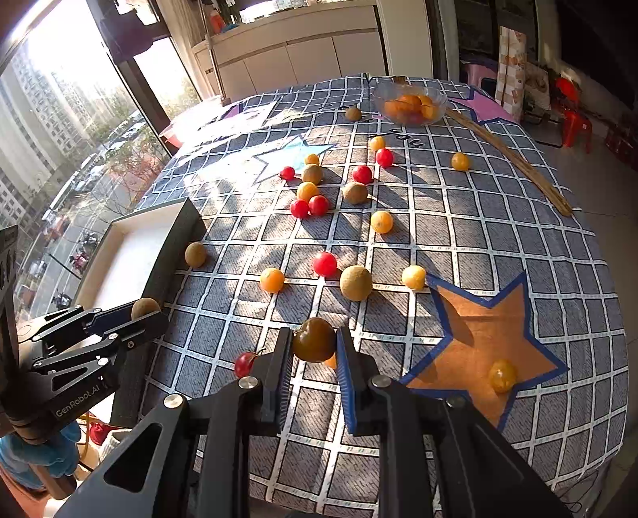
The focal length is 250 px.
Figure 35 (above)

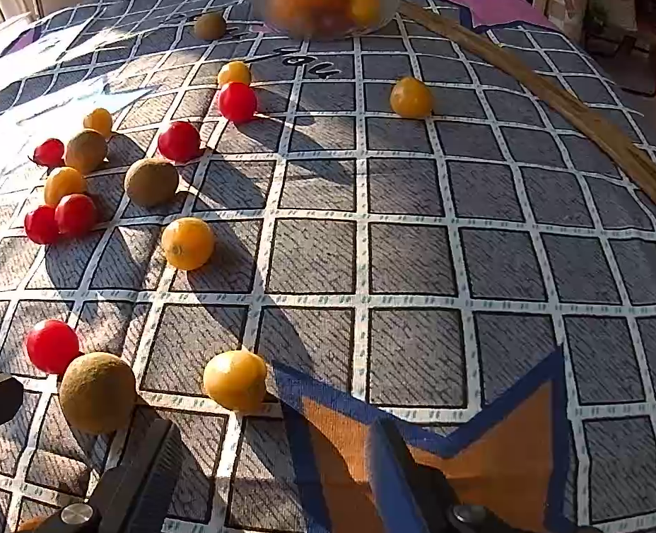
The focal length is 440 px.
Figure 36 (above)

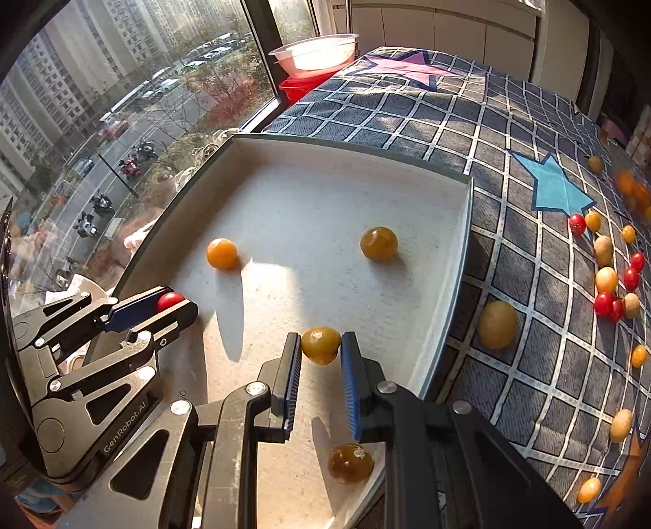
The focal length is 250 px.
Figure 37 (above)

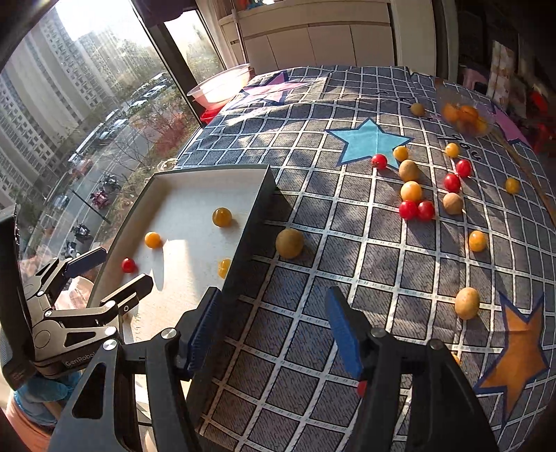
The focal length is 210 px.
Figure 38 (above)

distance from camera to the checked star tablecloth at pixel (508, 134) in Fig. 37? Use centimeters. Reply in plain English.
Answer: 20 centimeters or so.
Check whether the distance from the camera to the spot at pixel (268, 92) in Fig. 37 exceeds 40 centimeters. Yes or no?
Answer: Yes
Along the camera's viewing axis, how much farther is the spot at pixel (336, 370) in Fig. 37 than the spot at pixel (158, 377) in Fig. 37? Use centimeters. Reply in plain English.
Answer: The spot at pixel (336, 370) in Fig. 37 sits 4 centimeters further back.
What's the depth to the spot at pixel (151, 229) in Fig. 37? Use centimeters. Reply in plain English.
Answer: The spot at pixel (151, 229) in Fig. 37 sits about 16 centimeters away.
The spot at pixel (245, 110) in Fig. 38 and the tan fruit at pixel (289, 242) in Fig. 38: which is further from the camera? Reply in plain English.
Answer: That's the spot at pixel (245, 110) in Fig. 38.
